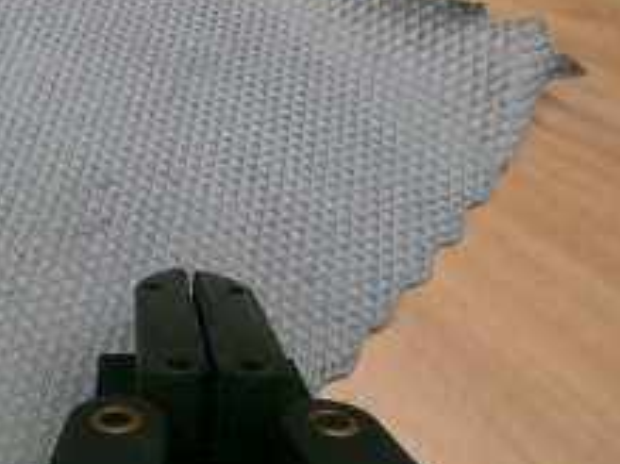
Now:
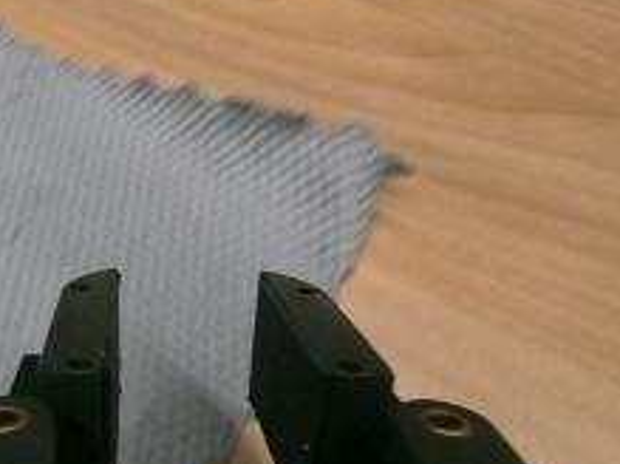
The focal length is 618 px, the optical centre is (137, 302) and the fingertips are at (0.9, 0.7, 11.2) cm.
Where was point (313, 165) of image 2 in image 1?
[481, 57]
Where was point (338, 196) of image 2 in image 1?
[504, 90]
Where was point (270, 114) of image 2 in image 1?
[440, 3]
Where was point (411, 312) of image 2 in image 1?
[569, 209]
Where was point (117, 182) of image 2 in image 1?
[273, 56]
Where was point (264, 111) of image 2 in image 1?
[434, 0]
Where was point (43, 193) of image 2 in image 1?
[199, 57]
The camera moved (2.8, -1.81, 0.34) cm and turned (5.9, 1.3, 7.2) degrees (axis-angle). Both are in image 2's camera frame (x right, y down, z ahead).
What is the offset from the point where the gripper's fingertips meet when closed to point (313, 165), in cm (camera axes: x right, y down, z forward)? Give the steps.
In image 1: (481, 57)
Lens distortion: small
Corrected for the turn = (481, 57) rotated by (-5.9, -1.3, -7.2) degrees = (423, 92)
Parallax in x = 423 - 313 = 110 px
Pixels from centre = 423 - 137 = 286 px
Depth = (focal length * move right - pixels from centre * move ahead) / parallax = (618 * 2.8 - 286 * 0.34) / 110 = (1730.4 - 97.24) / 110 = 1633.16 / 110 = 14.8 cm
Right of the camera = (x - centre x) * depth / focal length = (313 - 137) * 14.8 / 618 = 4.2 cm
Down from the camera = (y - centre y) * depth / focal length = (165 - 302) * 14.8 / 618 = -3.3 cm
Offset = (right, down, depth) - fingertips = (4.2, -3.3, 14.8) - (0.9, 0.7, 11.2) = (3.3, -4.0, 3.6) cm
If I closed now, would that point be between the fingertips? no
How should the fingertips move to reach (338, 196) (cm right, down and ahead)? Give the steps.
In image 1: (504, 90)
Lens distortion: small
Corrected for the turn = (504, 90) rotated by (-5.9, -1.3, -7.2) degrees = (450, 120)
Parallax in x = 450 - 338 = 112 px
Pixels from centre = 450 - 137 = 313 px
Depth = (focal length * move right - pixels from centre * move ahead) / parallax = (618 * 2.8 - 313 * 0.34) / 112 = (1730.4 - 106.42) / 112 = 1623.98 / 112 = 14.5 cm
Right of the camera = (x - centre x) * depth / focal length = (338 - 137) * 14.5 / 618 = 4.7 cm
Down from the camera = (y - centre y) * depth / focal length = (196 - 302) * 14.5 / 618 = -2.5 cm
Offset = (right, down, depth) - fingertips = (4.7, -2.5, 14.5) - (0.9, 0.7, 11.2) = (3.8, -3.2, 3.3) cm
If I closed now, would that point be between the fingertips? no
